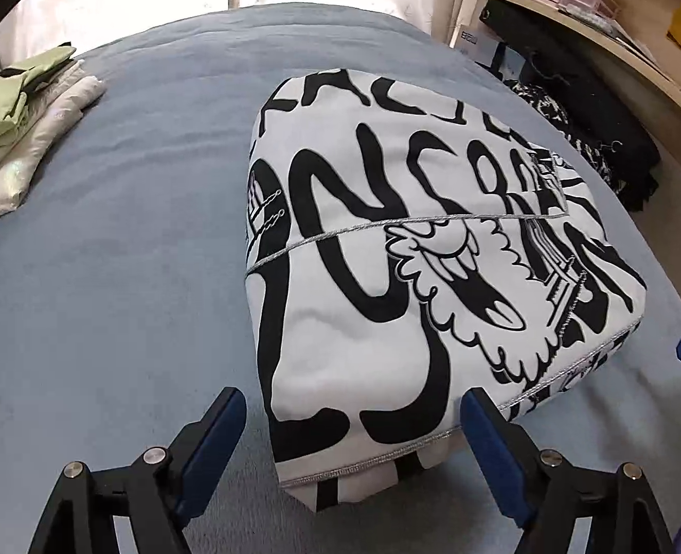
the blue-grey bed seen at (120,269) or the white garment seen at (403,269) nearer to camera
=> white garment
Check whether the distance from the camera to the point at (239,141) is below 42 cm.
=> Yes.
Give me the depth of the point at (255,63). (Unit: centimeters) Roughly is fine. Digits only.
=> 41
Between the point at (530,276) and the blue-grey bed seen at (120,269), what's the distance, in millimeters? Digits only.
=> 280
